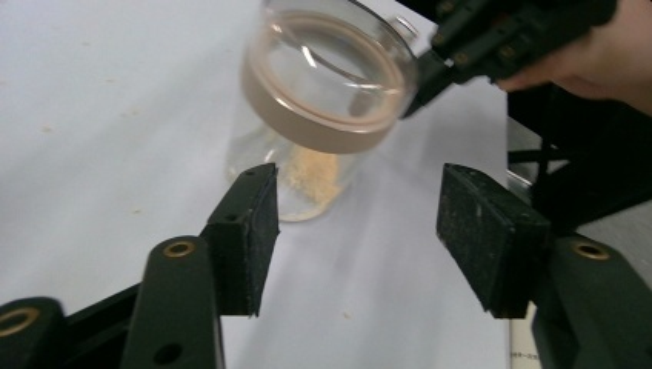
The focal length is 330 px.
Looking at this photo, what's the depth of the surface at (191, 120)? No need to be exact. ~22 cm.
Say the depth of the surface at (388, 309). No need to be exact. ~21 cm.
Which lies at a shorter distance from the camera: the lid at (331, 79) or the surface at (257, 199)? The surface at (257, 199).
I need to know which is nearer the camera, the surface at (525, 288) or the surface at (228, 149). The surface at (525, 288).
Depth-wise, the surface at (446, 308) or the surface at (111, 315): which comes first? The surface at (111, 315).
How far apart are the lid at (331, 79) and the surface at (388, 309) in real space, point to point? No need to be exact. ~15 cm.
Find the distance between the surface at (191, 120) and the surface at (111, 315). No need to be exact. ~18 cm.
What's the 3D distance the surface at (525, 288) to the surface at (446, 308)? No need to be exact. ~16 cm.
